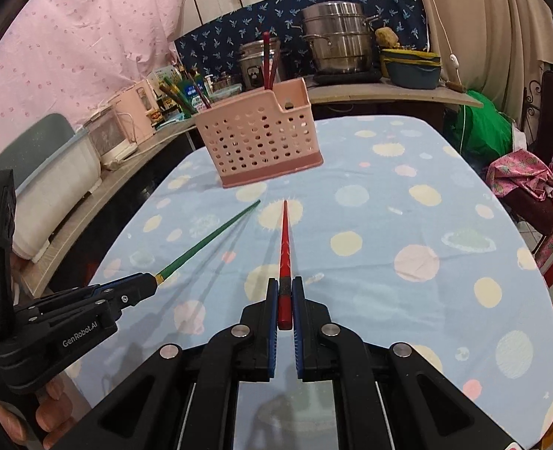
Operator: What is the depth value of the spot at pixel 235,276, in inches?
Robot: 9.9
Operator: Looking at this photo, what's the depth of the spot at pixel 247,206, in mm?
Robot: 346
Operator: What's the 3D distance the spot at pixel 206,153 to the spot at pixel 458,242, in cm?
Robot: 60.9
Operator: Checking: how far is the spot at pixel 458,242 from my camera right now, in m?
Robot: 0.195
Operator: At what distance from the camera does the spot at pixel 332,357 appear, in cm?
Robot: 6.6
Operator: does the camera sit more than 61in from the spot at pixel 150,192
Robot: no
